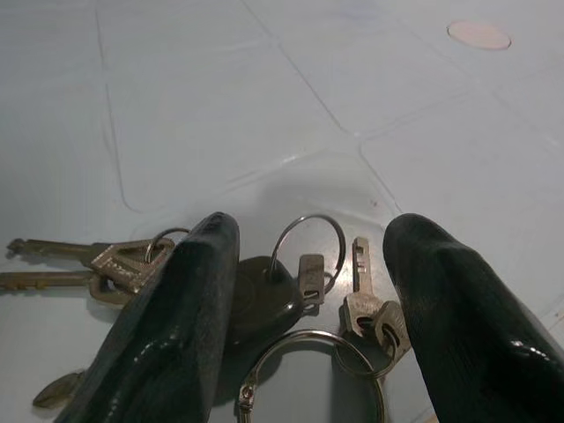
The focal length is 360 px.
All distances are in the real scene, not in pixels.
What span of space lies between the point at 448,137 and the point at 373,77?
0.209 ft

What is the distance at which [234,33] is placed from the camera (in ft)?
0.804

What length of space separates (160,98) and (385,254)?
150mm

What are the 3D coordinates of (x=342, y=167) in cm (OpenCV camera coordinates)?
(2.8, -1.9, 17.1)

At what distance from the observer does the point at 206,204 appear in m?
0.149

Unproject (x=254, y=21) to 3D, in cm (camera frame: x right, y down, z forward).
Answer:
(-2.2, -13.6, 25.8)

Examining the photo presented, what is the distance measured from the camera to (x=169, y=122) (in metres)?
0.180

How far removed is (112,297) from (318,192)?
91 millimetres

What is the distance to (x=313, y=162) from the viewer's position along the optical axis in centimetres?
17.2

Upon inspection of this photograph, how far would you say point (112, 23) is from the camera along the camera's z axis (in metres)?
0.243

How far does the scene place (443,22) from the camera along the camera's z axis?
28.4cm

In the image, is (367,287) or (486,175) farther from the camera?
(486,175)

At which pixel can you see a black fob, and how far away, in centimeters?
[256,300], 10.4 centimeters

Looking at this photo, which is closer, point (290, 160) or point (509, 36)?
point (290, 160)

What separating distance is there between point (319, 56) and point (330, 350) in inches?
7.45

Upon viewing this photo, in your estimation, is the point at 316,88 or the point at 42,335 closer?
the point at 42,335

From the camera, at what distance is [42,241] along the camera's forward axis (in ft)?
0.412

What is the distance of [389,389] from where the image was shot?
105mm
